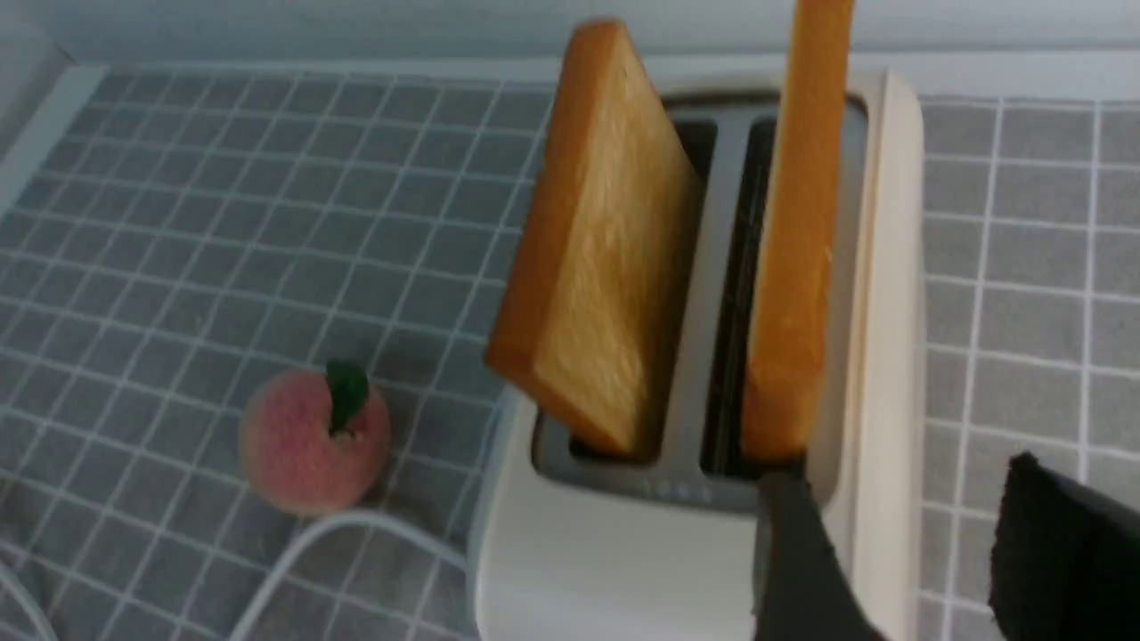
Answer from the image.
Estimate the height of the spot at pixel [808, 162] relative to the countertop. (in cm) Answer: 21.4 cm.
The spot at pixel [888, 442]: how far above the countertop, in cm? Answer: 15.3 cm.
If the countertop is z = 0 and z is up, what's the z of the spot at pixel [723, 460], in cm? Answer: 15.8 cm.
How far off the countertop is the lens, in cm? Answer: 38.1 cm.
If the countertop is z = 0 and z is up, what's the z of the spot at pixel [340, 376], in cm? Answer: 4.9 cm.
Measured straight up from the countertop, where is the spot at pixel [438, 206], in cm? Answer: 0.0 cm.
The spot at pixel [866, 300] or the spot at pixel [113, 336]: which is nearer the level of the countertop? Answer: The spot at pixel [113, 336].
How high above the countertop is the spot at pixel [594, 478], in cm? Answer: 16.5 cm.
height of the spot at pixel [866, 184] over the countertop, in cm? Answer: 16.5 cm.
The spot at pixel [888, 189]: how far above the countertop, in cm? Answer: 15.8 cm.
